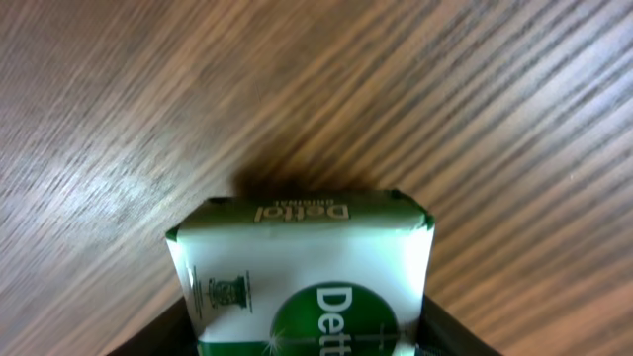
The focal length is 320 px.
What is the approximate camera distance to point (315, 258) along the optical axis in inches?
2.51

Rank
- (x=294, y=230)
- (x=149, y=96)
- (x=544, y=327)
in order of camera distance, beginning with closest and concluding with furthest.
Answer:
(x=294, y=230)
(x=149, y=96)
(x=544, y=327)

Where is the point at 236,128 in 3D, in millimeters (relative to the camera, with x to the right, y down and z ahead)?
(-21, -13, 87)

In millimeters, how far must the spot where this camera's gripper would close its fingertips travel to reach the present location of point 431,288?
41

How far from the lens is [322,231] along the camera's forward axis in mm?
63

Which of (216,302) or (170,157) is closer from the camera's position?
(216,302)

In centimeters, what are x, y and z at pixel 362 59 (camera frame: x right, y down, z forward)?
(1.2, -2.9, 7.9)

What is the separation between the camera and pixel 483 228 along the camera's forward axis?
0.316 ft

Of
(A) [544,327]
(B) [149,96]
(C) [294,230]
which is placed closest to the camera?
(C) [294,230]

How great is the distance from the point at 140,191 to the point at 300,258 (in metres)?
0.059

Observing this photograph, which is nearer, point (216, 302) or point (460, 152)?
point (216, 302)

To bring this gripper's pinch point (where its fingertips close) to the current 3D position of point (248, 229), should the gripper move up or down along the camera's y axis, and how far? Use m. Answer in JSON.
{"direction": "up", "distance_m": 0.024}

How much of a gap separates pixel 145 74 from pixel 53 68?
0.024 meters

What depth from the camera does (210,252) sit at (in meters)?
0.064

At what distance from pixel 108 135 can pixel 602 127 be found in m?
0.134

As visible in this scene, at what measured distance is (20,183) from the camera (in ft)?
0.313

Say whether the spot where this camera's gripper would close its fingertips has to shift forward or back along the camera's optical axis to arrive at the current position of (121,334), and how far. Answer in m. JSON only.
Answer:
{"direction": "forward", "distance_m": 0.024}

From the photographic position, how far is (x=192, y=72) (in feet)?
0.267

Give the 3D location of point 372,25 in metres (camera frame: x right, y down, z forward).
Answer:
(0.014, -0.036, 0.076)

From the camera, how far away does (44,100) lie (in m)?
0.085

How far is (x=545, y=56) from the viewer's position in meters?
0.078

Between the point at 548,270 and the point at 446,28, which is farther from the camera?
the point at 548,270

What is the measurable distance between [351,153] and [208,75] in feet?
0.140

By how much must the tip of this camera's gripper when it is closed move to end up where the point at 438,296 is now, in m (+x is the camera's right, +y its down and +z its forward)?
(0.042, 0.005, 0.012)

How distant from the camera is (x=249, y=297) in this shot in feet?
0.217

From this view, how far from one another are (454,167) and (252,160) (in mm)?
56
